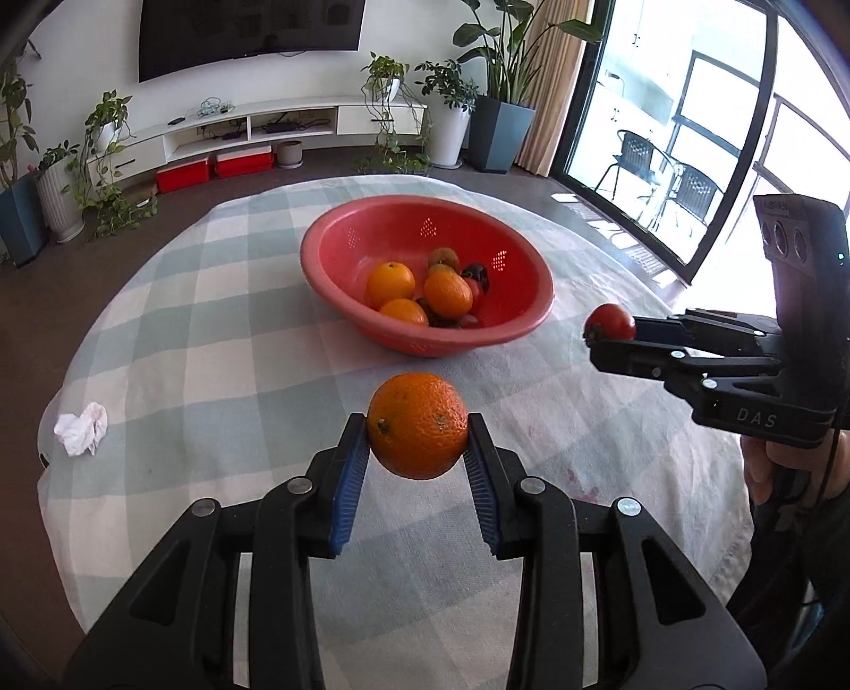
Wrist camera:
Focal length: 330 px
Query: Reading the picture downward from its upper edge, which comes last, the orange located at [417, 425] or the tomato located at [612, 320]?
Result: The orange.
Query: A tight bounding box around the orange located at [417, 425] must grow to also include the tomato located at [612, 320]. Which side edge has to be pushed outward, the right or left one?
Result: Right.
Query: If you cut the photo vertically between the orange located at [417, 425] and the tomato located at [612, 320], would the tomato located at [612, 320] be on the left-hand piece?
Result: No.
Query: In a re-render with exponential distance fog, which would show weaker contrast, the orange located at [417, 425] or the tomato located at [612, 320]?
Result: The tomato.
